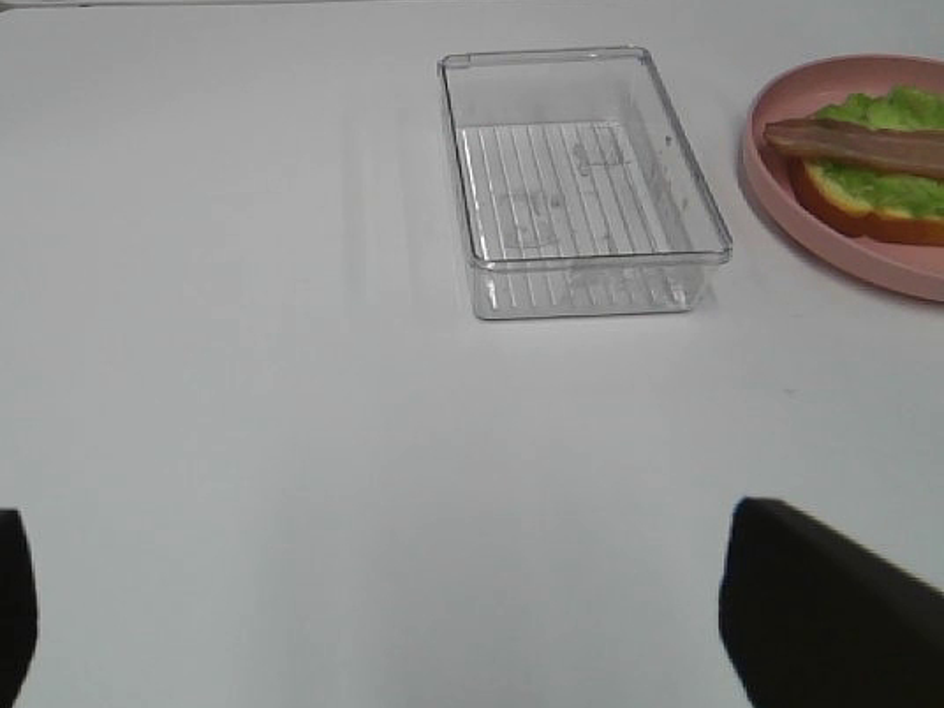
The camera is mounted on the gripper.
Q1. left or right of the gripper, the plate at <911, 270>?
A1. The plate at <911, 270>? right.

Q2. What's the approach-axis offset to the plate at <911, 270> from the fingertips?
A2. Around 33.5 cm forward.

